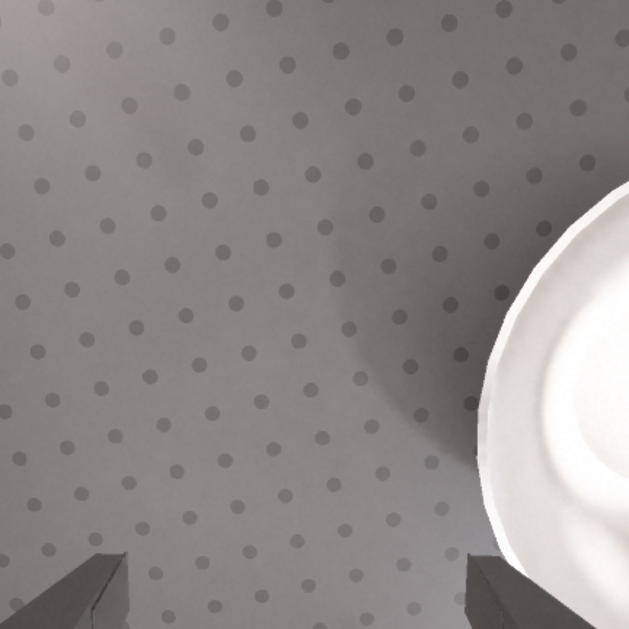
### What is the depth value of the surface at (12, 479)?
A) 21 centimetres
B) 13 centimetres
A) 21 centimetres

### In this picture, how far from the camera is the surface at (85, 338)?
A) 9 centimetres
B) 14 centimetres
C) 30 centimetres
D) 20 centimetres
D) 20 centimetres

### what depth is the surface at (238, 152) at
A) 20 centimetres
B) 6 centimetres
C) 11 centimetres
A) 20 centimetres

